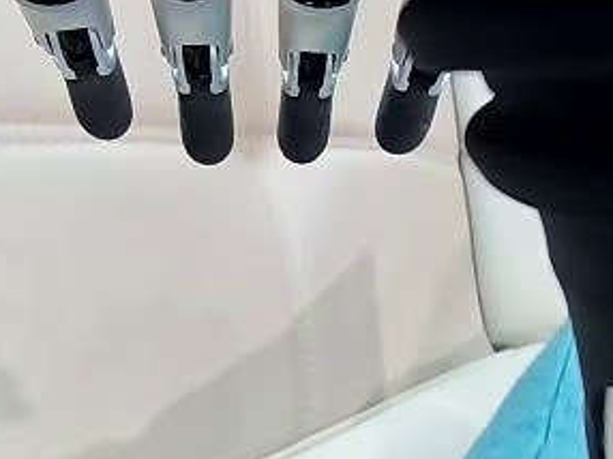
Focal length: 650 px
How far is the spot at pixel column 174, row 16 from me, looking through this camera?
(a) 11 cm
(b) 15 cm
b
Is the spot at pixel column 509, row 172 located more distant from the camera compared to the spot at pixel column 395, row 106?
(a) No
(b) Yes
a
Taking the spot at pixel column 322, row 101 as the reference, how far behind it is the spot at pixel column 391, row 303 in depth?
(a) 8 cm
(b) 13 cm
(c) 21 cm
c
